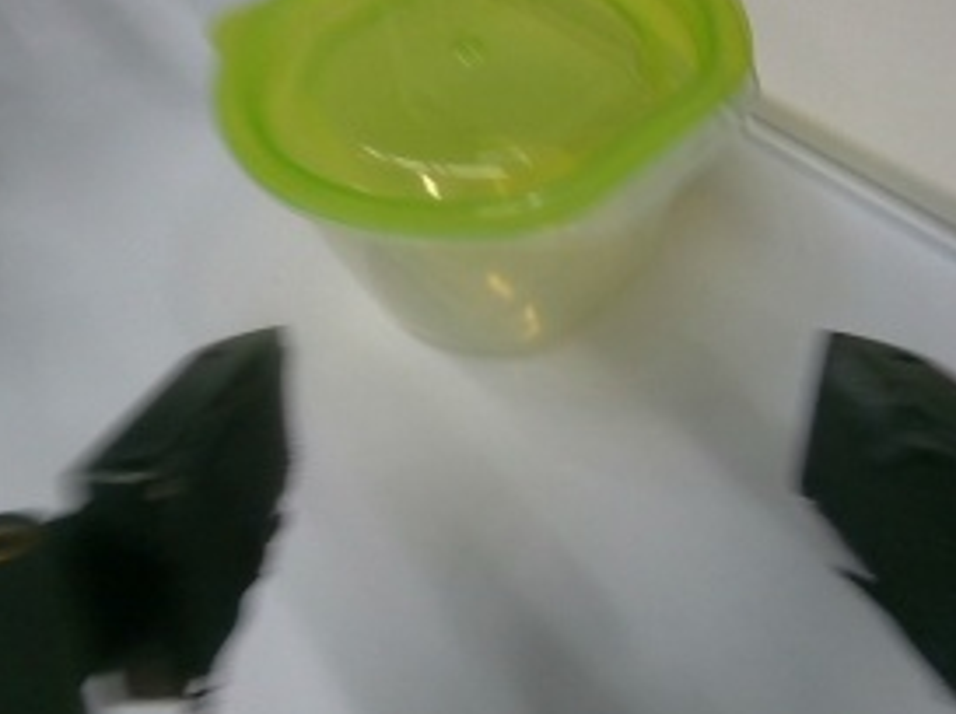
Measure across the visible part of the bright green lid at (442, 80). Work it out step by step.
True size ≈ 10.1 cm
Edges: (218, 80), (744, 80)
Size in the image = 744 - 218 = 526 px
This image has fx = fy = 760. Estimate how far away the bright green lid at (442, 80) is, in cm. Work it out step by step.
Depth = focal length × true size / size in the image = 760 × 10.1 / 526 = 14.6 cm
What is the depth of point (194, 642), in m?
0.067
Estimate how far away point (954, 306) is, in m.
0.174
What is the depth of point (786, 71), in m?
0.206
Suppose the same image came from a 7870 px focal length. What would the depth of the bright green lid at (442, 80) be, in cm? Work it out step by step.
Depth = focal length × true size / size in the image = 7870 × 10.1 / 526 = 151.1 cm
